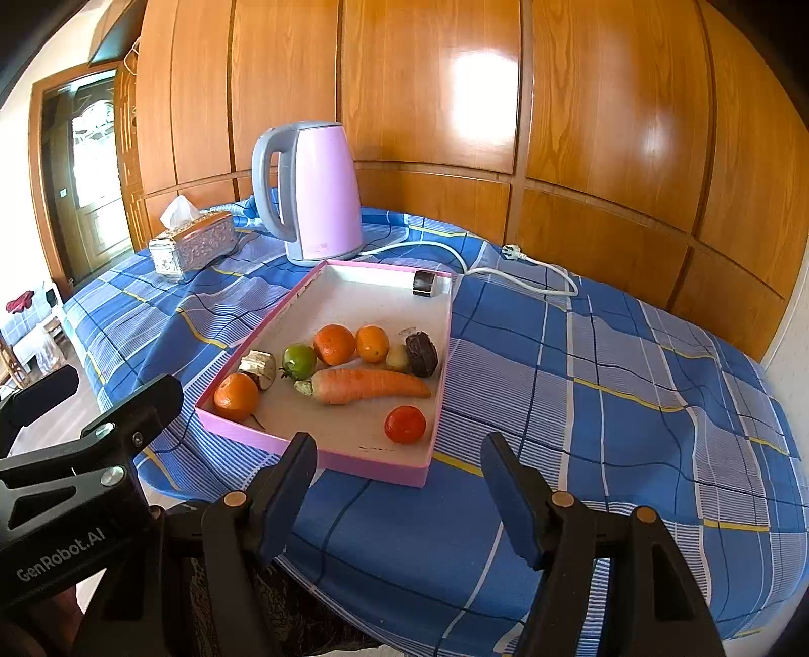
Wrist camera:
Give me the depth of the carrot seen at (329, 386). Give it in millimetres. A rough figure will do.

Depth: 243 mm.

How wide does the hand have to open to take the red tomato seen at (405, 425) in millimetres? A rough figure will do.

31 mm, roughly.

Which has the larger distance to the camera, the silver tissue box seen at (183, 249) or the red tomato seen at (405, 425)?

The silver tissue box is further away.

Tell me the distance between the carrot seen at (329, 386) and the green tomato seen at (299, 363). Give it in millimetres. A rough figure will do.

About 43 mm.

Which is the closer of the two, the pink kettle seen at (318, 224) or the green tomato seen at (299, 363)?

The green tomato.

